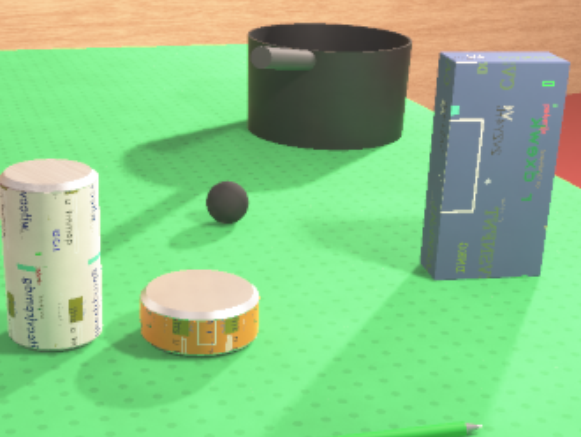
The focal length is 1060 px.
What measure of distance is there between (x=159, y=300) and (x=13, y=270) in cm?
10.1

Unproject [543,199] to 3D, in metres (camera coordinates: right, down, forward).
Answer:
(0.207, -0.015, 0.873)

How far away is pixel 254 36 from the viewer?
132.6 cm

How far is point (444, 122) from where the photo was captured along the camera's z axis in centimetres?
84.6

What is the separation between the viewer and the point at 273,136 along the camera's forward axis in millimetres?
1263

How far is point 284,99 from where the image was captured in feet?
4.06

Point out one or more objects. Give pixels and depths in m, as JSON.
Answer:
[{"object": "can", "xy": [199, 312], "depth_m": 0.716}, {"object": "box", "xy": [492, 164], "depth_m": 0.853}]

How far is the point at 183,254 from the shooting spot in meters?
0.91

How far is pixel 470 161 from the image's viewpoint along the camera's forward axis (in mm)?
848

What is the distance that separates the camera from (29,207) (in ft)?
2.26

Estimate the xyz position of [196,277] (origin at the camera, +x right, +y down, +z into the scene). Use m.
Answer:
(-0.069, 0.043, 0.774)

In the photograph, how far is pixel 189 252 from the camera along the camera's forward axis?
0.92m
